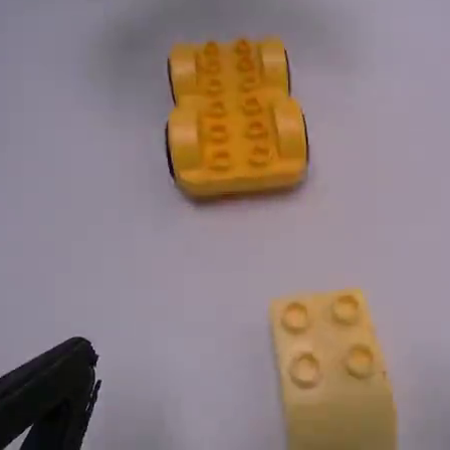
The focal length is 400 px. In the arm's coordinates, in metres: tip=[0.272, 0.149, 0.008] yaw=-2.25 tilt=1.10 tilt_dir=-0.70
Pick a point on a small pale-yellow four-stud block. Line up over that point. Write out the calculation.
Small pale-yellow four-stud block: at (341, 410)
Spot straight below the gripper: (282, 382)
Offset right in the picture ≈ 0.016 m
Offset up in the picture ≈ -0.007 m
Picture right, in the arm's axes = (cos(yaw), sin(yaw)) = (cos(-2.25), sin(-2.25)) = (-0.628, -0.778)
Picture up, in the arm's axes = (-sin(yaw), cos(yaw)) = (0.778, -0.628)
Move = offset right × picture right + offset up × picture up = 0.016 × (-0.628, -0.778) + (-0.007) × (0.778, -0.628) = (-0.015, -0.008) m
Target = tip + move = (0.272, 0.149) + (-0.015, -0.008) = (0.257, 0.141) m
Distance to move = √((-0.015)² + (-0.008)²) = 0.017 m
Lined up already (within 0.02 m)? 0.017 < 0.02, so yes
